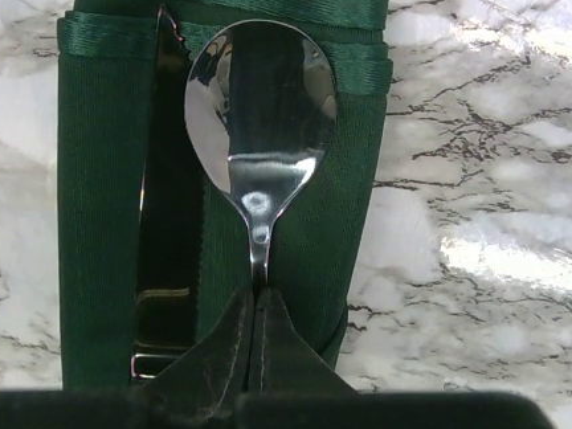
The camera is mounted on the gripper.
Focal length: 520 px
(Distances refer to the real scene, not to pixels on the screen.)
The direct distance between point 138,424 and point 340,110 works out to 10.1 centimeters.
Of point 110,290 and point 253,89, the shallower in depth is point 253,89.
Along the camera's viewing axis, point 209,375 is 8.6 centimeters out.
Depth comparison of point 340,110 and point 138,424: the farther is point 340,110.
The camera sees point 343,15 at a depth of 12.0 centimeters.
